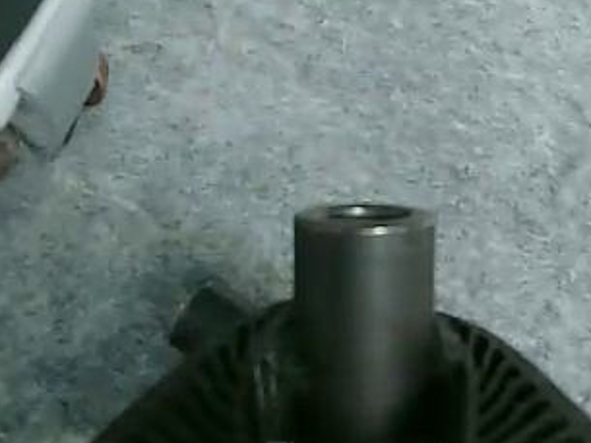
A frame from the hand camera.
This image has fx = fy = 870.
Q1. Okay, how far behind the dark sleeve located at (365, 281) does point (276, 149) sit?
A1. around 15.5 cm

